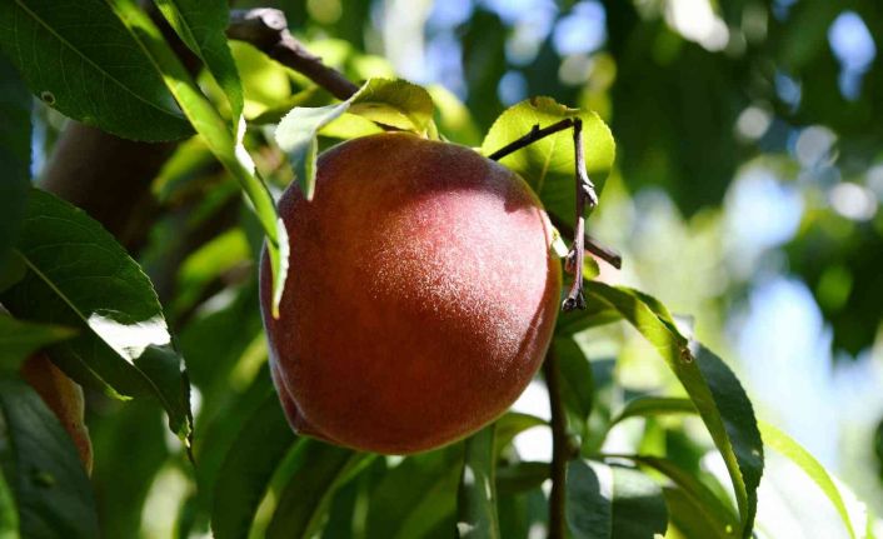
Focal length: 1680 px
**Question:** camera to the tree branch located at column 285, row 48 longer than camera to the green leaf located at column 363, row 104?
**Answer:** yes

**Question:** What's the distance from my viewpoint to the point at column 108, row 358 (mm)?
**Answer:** approx. 354 mm

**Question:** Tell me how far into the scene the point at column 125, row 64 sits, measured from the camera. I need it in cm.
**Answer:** approx. 35.7 cm

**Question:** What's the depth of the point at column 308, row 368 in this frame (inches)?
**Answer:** approx. 14.0 in

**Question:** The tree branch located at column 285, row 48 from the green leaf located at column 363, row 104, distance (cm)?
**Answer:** approx. 6.7 cm

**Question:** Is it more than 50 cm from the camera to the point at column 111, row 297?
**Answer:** no

